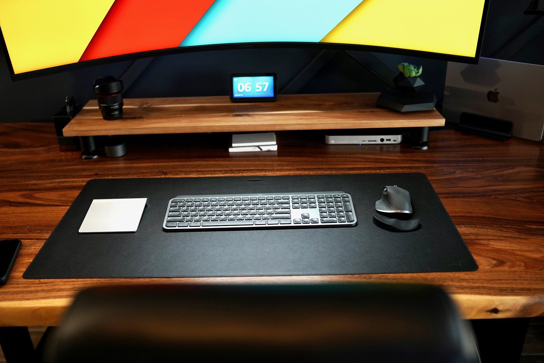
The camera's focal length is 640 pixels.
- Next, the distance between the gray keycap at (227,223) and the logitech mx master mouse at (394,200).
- 1.3 feet
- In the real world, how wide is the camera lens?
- 0.2 feet
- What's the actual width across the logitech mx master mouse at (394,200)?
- 0.3 feet
